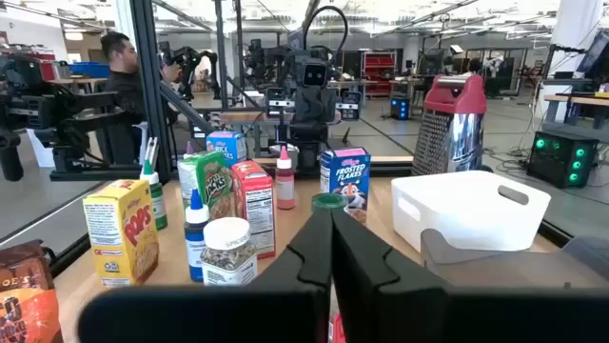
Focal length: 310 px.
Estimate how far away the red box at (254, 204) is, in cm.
43.3
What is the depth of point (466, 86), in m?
0.576
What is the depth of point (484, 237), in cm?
42.4
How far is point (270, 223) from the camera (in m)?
0.428
